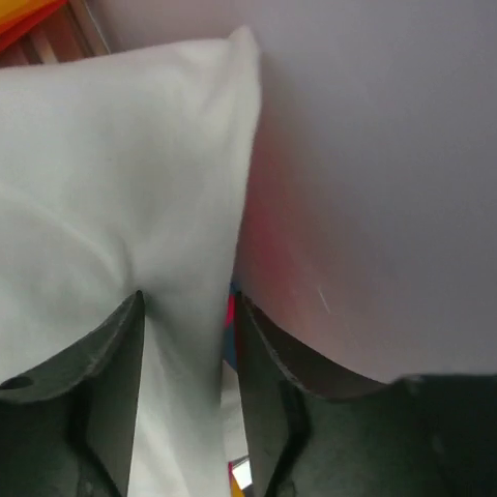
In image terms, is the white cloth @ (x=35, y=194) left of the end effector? Yes.
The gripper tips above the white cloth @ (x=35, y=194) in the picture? No.
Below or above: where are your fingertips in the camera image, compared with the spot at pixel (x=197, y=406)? The fingertips appear above the spot at pixel (x=197, y=406) in the camera image.
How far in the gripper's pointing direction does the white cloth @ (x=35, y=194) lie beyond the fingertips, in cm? 4.0 cm more.
